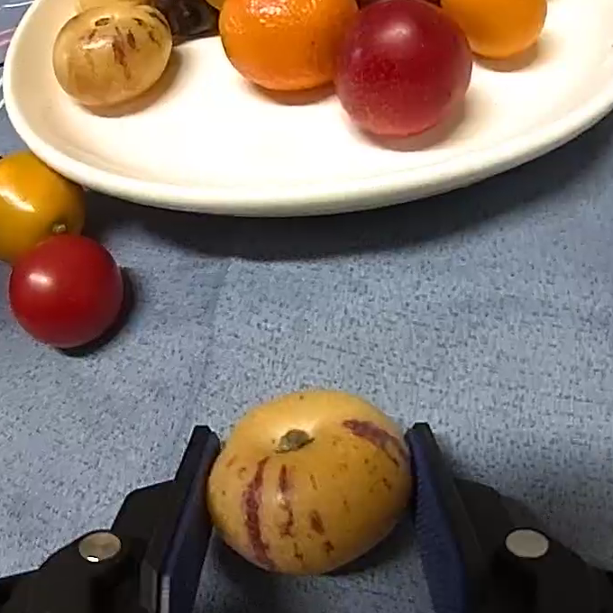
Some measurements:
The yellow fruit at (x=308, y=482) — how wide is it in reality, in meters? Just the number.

0.036

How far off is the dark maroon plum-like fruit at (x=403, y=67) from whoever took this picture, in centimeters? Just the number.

13.7

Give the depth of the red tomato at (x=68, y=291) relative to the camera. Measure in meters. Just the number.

0.136

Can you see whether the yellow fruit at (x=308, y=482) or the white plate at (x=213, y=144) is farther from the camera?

white plate

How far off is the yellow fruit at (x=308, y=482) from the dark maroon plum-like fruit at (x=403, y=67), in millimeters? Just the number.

106

